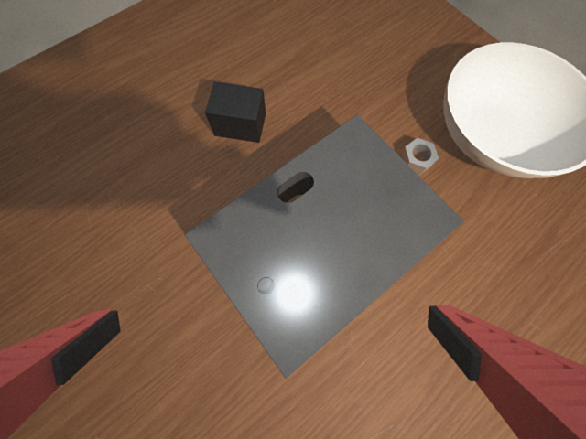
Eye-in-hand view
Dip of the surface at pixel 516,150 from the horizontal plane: 1 degree
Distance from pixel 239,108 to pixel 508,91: 25 centimeters
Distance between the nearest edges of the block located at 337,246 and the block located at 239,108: 5 centimeters
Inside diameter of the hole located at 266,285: 1 centimeter
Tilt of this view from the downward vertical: 17 degrees
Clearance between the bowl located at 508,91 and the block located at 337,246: 5 centimeters
